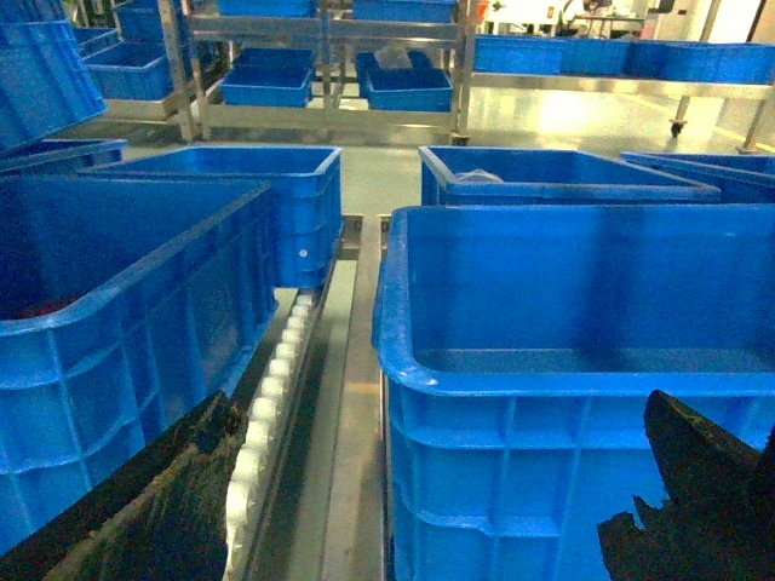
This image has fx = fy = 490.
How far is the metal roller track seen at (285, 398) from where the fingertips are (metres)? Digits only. 0.395
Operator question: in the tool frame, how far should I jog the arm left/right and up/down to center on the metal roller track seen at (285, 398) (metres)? left 0.117; down 0.252
